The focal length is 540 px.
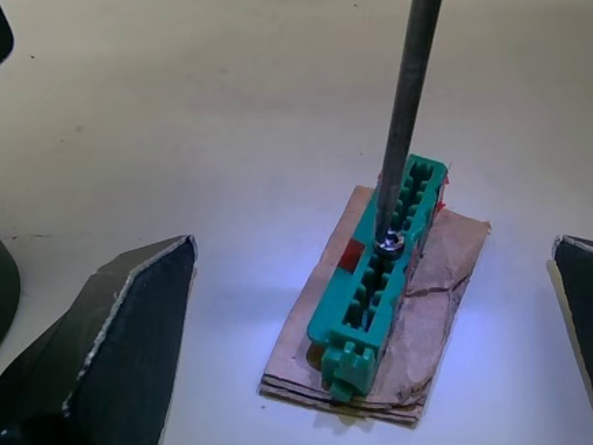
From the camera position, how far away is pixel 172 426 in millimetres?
85

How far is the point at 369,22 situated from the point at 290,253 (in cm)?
9.5

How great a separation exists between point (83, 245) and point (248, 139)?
0.045 meters

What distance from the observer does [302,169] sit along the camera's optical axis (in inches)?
4.83

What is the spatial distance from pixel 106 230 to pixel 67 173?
2.3 cm

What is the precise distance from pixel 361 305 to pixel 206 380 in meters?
0.029

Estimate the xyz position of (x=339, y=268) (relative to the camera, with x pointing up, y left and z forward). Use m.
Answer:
(-0.008, -0.007, 0.090)

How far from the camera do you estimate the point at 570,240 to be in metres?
0.098

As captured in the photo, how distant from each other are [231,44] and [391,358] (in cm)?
11.3

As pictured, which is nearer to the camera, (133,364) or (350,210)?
(133,364)

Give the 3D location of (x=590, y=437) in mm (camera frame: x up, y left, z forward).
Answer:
(-32, -44, 77)

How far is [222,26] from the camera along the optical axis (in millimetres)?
172

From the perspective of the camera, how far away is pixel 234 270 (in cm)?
10.6

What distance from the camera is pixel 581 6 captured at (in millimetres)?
168

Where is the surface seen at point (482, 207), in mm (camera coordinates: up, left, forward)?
(3, -39, 110)

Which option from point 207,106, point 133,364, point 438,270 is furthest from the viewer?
point 207,106

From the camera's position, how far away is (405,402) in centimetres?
8.5

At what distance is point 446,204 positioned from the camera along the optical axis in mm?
113

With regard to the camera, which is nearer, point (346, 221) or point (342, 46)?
point (346, 221)

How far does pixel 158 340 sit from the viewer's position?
82 millimetres

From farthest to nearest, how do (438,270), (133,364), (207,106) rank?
(207,106) → (438,270) → (133,364)

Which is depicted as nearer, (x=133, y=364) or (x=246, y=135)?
(x=133, y=364)

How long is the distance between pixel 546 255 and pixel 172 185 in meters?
0.081
